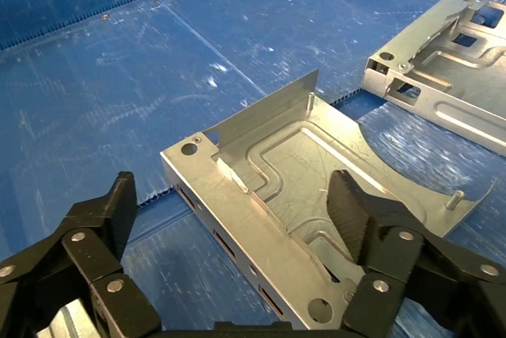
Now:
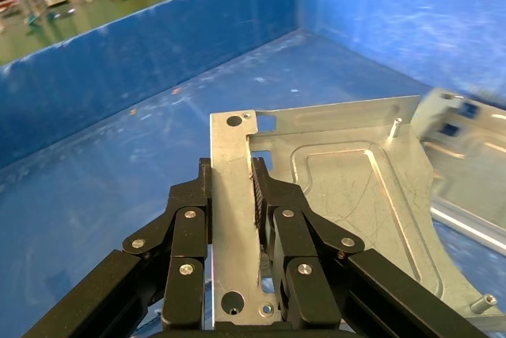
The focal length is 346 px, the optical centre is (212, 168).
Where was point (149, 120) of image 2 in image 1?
[122, 24]
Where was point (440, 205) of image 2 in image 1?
[452, 107]
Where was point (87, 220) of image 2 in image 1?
[39, 122]
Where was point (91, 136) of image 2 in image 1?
[53, 39]
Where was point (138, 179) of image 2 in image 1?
[103, 82]
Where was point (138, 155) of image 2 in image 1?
[105, 58]
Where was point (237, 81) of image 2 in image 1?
out of view
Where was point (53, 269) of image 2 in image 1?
out of view
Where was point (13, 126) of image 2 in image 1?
out of view
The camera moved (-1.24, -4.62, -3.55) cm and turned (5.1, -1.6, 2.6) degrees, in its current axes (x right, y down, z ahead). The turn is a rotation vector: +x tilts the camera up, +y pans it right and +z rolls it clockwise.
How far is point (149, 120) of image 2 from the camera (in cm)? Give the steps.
Match in image 1: (122, 24)
Lens distortion: small
Without the rotation = (122, 24) rotated by (-5.1, 1.6, -2.6) degrees = (129, 64)
Disparity in y = 64 - 120 = -56 px
Pixels from centre = 64 - 168 = -104 px
Depth = (focal length × move down - pixels from centre × move ahead) / disparity = (346 × (-4.62) - (-104) × (-3.55)) / (-56) = (-1598.52 - 369.2) / (-56) = -1967.72 / (-56) = 35.1 cm
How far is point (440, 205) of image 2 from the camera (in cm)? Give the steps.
Match in image 1: (452, 107)
Lens distortion: small
Without the rotation = (452, 107) rotated by (-5.1, 1.6, -2.6) degrees = (461, 126)
Disparity in y = 126 - 205 = -79 px
Pixels from centre = 126 - 168 = -42 px
Depth = (focal length × move down - pixels from centre × move ahead) / disparity = (346 × (-4.62) - (-42) × (-3.55)) / (-79) = (-1598.52 - 149.1) / (-79) = -1747.62 / (-79) = 22.1 cm
